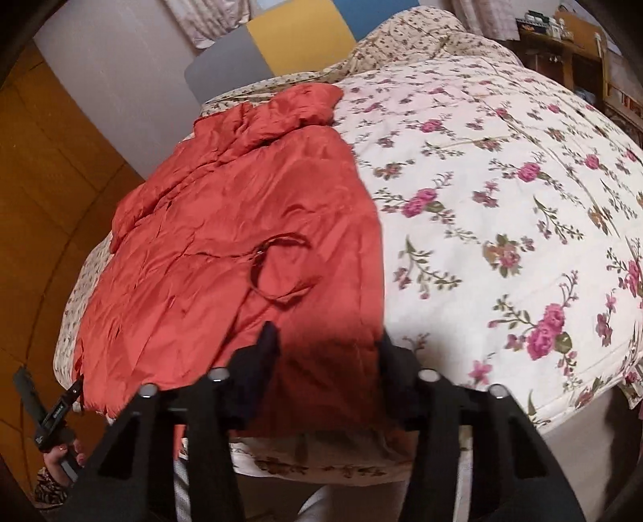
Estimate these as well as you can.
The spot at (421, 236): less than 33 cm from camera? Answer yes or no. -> Yes
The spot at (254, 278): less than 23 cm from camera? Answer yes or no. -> Yes
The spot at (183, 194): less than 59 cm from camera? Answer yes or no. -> Yes
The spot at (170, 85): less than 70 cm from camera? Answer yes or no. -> No
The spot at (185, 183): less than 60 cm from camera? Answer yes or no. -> Yes
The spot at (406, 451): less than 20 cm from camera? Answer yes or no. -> Yes
